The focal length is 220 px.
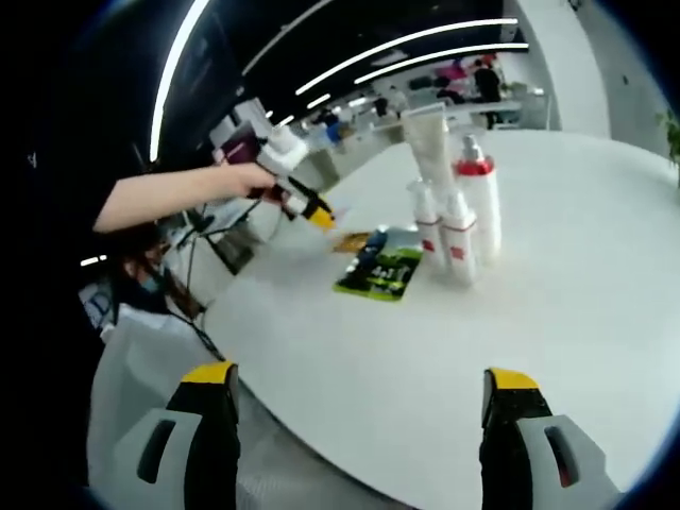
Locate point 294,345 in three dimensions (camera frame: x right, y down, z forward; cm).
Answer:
(-7.7, 10.5, 27.7)

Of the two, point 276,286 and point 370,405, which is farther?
point 276,286

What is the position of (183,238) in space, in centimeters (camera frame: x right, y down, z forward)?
(-108.7, -17.7, 113.6)

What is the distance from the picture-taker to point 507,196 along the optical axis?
335 mm

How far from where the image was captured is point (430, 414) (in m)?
0.151

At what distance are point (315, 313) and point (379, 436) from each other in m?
0.193

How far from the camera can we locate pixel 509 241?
0.256 metres

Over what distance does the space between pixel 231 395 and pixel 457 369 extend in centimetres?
18.0

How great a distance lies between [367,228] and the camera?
1.450 ft

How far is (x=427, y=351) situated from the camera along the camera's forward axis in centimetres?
20.1

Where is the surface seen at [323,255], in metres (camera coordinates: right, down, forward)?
(-0.057, -0.020, 0.431)

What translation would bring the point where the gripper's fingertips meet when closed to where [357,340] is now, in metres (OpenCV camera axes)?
(-0.006, 0.030, 0.120)

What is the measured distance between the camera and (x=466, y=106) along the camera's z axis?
74.87 inches

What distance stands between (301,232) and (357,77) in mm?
4152

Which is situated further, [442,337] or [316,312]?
[316,312]

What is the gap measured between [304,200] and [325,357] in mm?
250

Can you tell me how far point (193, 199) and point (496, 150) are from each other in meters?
0.784

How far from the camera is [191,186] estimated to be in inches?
10.33

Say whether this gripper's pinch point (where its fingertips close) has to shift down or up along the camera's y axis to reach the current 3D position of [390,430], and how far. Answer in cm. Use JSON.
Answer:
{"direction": "down", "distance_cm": 8.6}

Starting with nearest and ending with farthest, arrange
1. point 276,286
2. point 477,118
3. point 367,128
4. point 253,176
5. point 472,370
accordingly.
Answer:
1. point 472,370
2. point 253,176
3. point 276,286
4. point 477,118
5. point 367,128

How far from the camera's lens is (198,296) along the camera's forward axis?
5.194 feet

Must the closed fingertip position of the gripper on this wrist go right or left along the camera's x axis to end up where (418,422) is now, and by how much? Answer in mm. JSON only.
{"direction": "right", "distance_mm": 43}

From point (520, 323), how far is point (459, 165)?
0.171 meters

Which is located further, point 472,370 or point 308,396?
point 308,396

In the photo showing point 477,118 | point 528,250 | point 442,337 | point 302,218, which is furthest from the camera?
point 477,118

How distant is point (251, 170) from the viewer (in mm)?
313

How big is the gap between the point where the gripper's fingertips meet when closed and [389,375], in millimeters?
90
